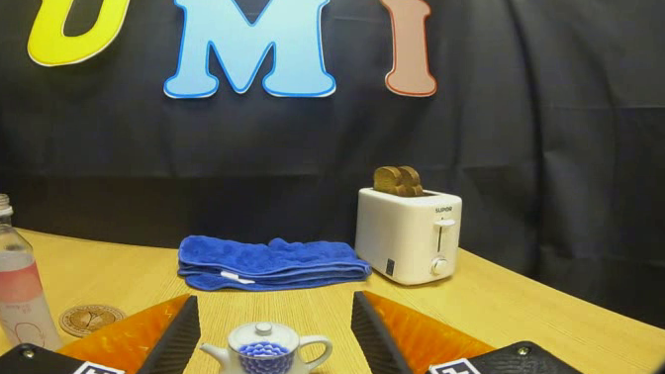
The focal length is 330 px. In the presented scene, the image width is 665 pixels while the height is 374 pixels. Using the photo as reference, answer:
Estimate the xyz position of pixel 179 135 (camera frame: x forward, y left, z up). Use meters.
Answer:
(0.582, 0.310, 0.119)

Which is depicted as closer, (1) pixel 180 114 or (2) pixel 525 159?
(1) pixel 180 114

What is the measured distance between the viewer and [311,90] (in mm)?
644

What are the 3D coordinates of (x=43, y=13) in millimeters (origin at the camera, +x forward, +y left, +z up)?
(405, 683, 480)

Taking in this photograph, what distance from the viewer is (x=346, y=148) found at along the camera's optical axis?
0.690 metres

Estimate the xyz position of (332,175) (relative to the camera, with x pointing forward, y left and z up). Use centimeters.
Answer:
(68.9, -0.2, 2.8)

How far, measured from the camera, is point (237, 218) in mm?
645

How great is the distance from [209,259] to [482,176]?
2.223 ft

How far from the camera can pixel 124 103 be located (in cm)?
53.5

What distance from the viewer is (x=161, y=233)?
0.608 metres

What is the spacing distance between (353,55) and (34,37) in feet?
2.612

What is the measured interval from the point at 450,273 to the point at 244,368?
0.426 metres

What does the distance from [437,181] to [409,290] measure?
365 millimetres

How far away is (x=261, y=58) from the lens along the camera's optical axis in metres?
0.608

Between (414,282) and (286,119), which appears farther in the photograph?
(286,119)

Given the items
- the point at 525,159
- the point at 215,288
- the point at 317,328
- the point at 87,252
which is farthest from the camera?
the point at 525,159

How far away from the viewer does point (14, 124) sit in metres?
0.446

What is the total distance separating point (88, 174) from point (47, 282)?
303 millimetres

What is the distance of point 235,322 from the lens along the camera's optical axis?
1.220 feet

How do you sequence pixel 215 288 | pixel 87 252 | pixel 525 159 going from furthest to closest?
pixel 525 159 > pixel 87 252 > pixel 215 288

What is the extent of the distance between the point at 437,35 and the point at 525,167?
0.454 metres

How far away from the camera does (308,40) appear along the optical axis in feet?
2.073
